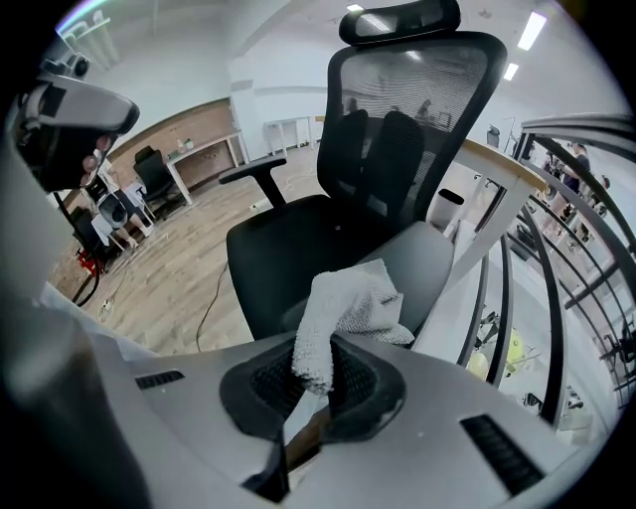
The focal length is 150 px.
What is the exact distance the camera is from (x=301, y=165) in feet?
7.169

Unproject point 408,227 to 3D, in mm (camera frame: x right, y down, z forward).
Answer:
(121, -40, 188)

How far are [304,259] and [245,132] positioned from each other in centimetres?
314.2

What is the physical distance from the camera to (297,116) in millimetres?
2552

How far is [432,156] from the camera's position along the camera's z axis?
22.5 centimetres

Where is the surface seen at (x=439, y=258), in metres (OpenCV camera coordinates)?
(0.139, 0.003, 0.149)

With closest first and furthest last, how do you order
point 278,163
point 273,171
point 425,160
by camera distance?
point 425,160 < point 278,163 < point 273,171

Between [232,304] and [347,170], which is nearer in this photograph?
[347,170]

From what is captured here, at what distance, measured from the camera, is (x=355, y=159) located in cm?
38.7

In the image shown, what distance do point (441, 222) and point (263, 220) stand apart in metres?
1.341

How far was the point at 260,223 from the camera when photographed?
1.654 feet

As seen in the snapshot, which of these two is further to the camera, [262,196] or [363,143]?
[262,196]

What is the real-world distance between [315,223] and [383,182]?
0.242 m

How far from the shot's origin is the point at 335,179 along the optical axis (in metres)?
0.491

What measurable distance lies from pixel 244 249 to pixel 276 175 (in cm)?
196.9

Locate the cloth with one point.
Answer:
(347, 313)

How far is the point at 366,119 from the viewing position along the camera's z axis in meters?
0.306

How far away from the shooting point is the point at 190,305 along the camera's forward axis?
77.8cm
